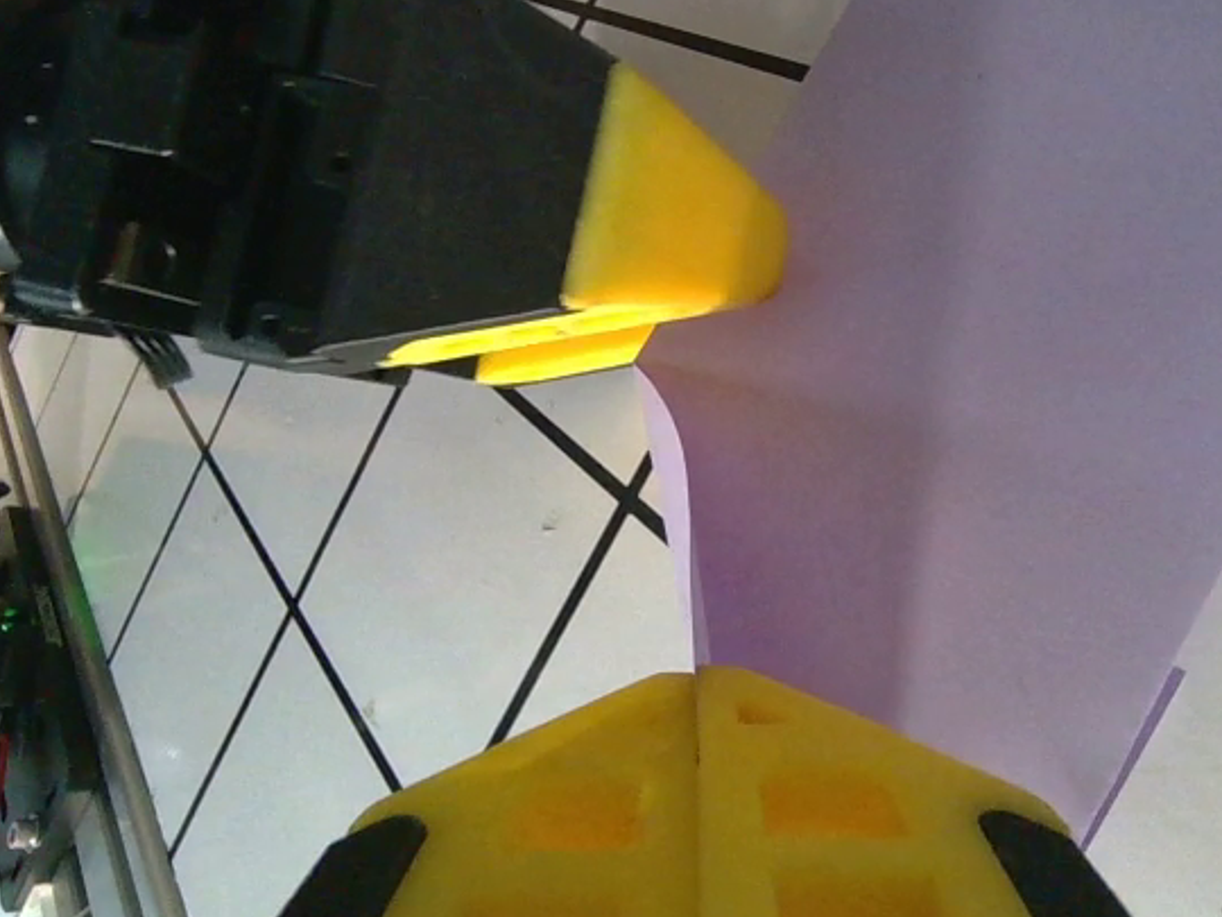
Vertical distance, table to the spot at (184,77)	0.11 m
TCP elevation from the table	0.07 m
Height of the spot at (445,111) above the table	0.09 m
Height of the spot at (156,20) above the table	0.11 m
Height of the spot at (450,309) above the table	0.08 m
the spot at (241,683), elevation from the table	0.00 m
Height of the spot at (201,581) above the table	0.00 m
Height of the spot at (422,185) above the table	0.09 m
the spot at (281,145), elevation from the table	0.09 m
